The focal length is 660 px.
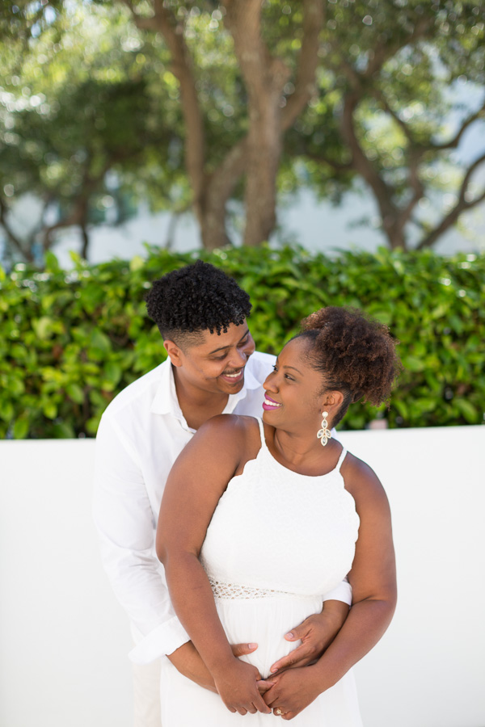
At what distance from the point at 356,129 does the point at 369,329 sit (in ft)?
37.7

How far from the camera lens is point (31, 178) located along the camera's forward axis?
533 inches

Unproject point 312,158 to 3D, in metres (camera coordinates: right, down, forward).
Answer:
(1.29, -3.79, 12.24)

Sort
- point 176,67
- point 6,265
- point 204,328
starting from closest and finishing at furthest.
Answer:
point 204,328 < point 176,67 < point 6,265

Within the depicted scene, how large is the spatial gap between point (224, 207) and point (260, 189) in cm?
134

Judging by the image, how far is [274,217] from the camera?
7.41 m

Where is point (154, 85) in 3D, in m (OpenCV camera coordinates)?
(-1.47, -4.68, 11.12)

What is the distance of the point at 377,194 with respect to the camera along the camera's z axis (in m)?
11.2

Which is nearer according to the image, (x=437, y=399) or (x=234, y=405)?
(x=234, y=405)

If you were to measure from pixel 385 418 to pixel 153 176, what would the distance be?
12.3 m

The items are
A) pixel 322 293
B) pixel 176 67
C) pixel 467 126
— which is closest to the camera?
pixel 322 293

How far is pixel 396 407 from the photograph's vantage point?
11.8ft

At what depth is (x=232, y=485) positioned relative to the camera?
5.64 ft

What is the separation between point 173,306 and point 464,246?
19.8 m

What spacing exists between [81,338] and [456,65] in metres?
8.30

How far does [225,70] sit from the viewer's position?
11.0 meters

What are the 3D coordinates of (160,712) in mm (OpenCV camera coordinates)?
(-274, 1165, 2211)

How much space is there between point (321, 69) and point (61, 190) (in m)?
6.53

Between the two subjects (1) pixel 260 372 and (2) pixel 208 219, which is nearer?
(1) pixel 260 372

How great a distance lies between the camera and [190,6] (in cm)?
794

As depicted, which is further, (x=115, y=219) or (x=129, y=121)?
(x=115, y=219)

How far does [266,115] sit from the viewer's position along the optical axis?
6.88m

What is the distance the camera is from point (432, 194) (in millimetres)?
16641
